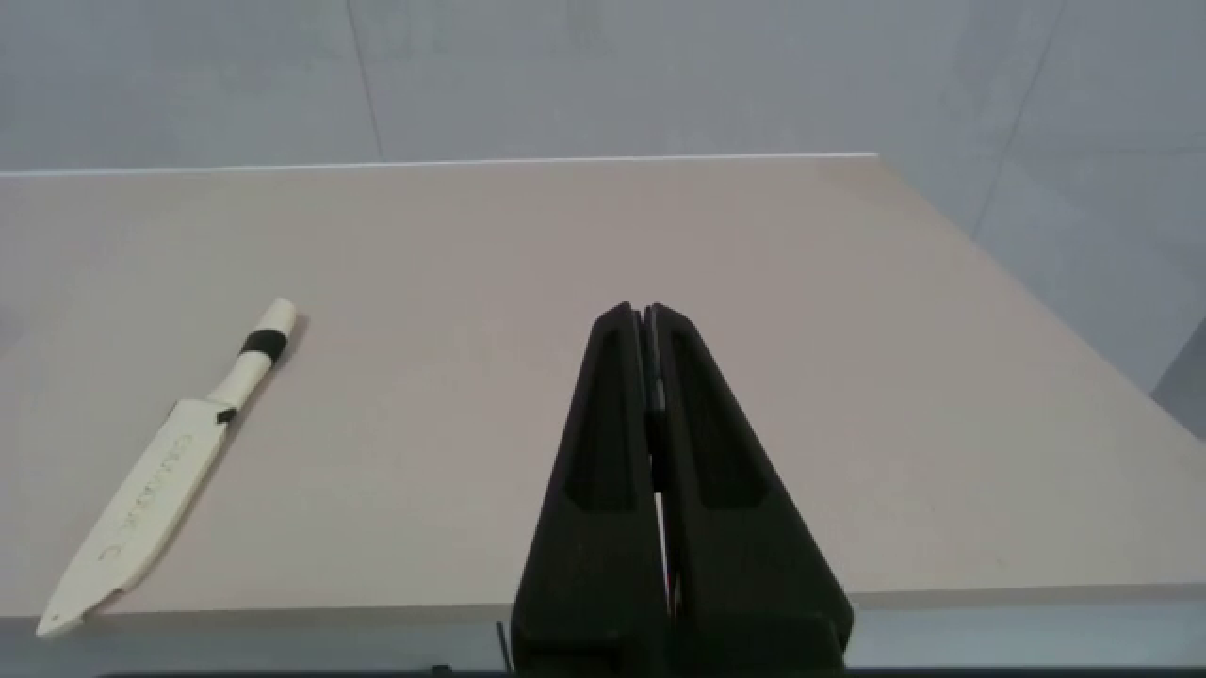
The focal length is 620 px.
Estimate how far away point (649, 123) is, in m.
0.77
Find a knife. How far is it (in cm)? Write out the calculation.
Position in the image: (170, 462)
Edge pixels: (67, 629), (286, 300)
Span in the image = √((286 − 67)² + (629 − 300)²) = 395 px
Actual span ≈ 24.7 cm
Depth = focal length × actual span ÷ span in the image = 620 × 24.7 ÷ 395 = 38.8 cm
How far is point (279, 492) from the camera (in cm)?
37.1
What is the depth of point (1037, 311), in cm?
49.9
